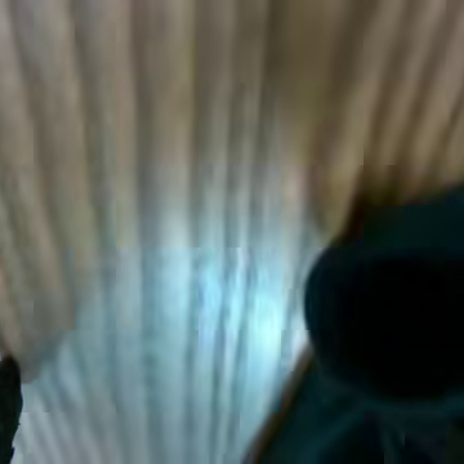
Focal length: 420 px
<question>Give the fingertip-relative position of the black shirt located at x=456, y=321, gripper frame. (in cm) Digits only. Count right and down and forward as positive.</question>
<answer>4.7, -2.5, -1.1</answer>
